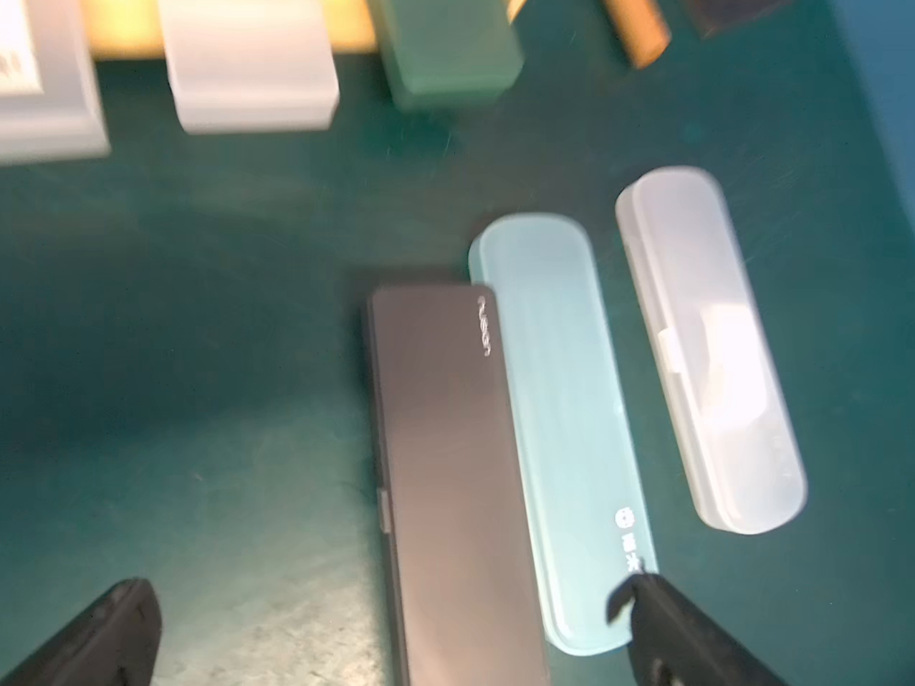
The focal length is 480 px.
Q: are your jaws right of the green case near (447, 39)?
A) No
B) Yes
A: A) No
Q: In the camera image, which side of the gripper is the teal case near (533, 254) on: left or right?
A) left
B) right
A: B) right
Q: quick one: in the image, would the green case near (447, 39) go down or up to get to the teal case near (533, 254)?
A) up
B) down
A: B) down
